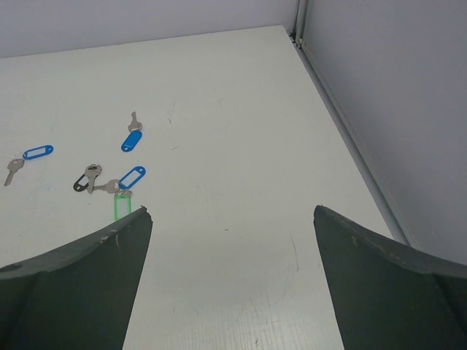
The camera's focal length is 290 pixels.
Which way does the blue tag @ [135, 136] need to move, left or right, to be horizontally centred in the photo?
right
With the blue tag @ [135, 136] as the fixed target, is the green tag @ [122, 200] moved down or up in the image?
up
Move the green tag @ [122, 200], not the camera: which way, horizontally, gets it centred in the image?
right
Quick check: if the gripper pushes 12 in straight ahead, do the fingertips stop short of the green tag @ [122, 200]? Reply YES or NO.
NO
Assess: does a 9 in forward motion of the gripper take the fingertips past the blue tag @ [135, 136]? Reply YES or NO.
NO
